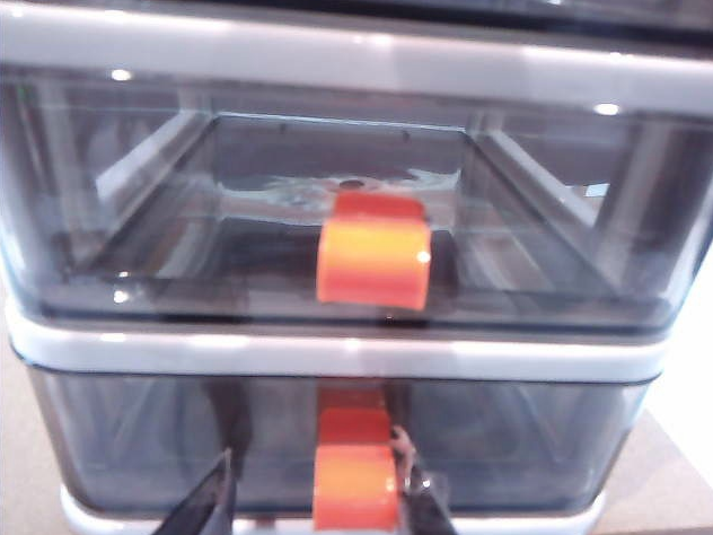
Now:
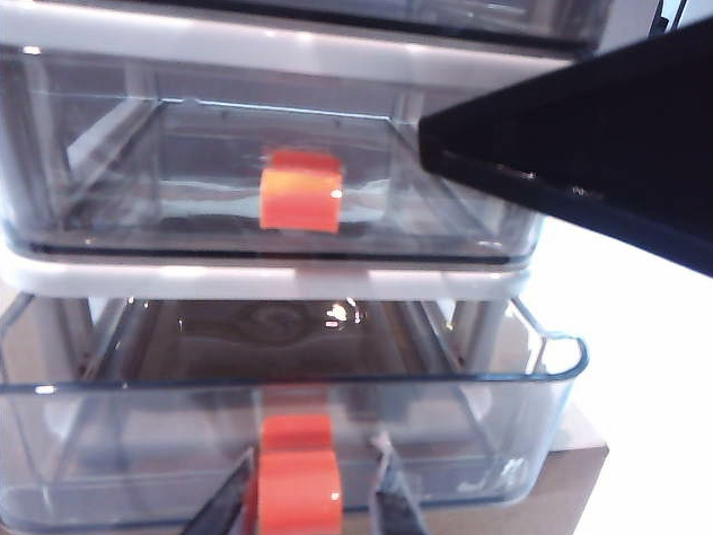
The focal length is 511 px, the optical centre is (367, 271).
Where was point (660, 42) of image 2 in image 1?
moved
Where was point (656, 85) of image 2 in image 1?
out of view
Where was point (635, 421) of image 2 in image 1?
out of view
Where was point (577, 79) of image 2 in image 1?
moved
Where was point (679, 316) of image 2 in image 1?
out of view
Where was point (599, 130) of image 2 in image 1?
out of view
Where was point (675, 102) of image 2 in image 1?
out of view
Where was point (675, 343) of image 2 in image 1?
out of view
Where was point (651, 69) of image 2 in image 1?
out of view
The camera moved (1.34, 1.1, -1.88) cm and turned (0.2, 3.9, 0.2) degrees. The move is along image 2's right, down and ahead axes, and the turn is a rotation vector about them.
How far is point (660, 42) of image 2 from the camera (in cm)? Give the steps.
Same point in image 1: it moved, so can't triangulate
Estimated depth: about 7.5 cm
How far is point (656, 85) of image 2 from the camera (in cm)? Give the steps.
Same point in image 1: out of view, so can't triangulate
Estimated depth: about 7.8 cm
